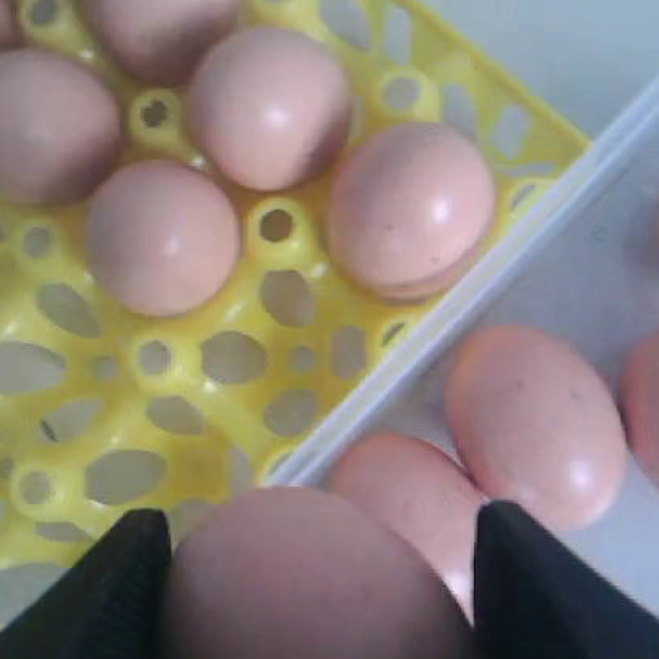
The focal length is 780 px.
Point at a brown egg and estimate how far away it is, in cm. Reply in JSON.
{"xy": [316, 640], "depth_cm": 9.2}
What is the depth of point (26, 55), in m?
0.208
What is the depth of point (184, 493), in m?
0.241
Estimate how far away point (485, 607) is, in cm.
11.2
